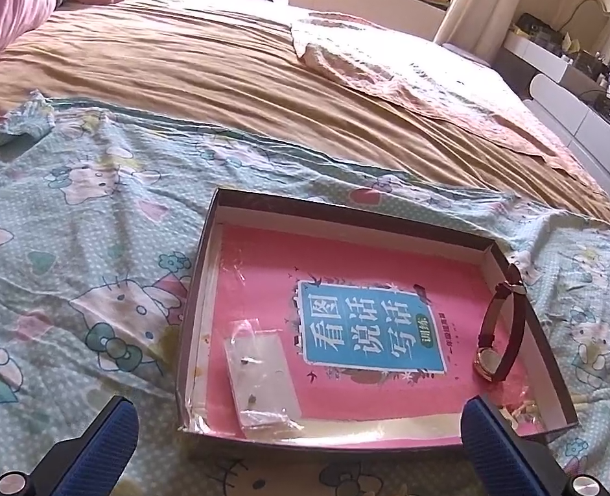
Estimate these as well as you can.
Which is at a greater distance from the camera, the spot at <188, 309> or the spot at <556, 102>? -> spot at <556, 102>
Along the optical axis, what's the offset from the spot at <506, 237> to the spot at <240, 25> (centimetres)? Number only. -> 51.3
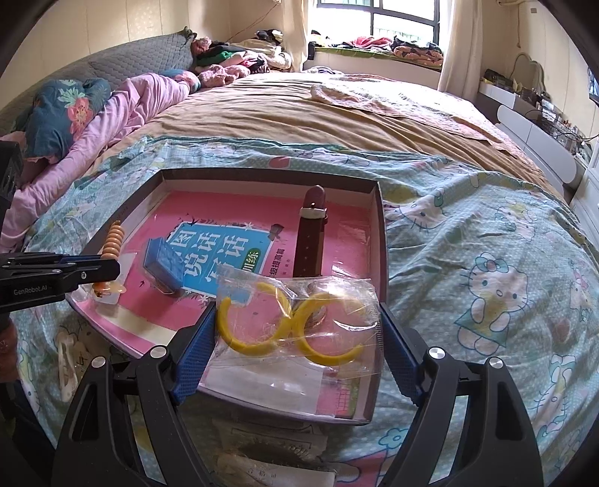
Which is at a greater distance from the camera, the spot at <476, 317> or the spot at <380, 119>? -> spot at <380, 119>
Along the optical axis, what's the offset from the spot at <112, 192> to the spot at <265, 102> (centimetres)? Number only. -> 30.7
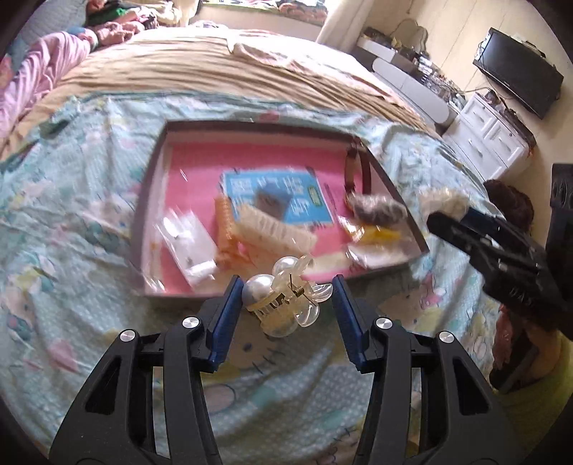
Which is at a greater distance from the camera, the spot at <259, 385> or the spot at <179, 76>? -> spot at <179, 76>
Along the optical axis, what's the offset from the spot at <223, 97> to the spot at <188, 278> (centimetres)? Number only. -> -21.0
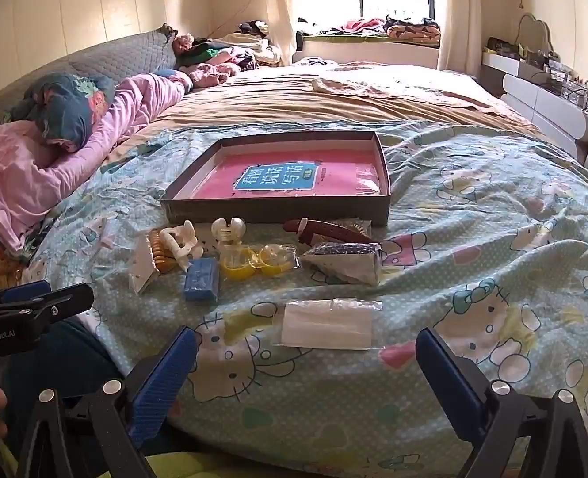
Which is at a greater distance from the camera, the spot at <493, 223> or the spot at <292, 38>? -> spot at <292, 38>
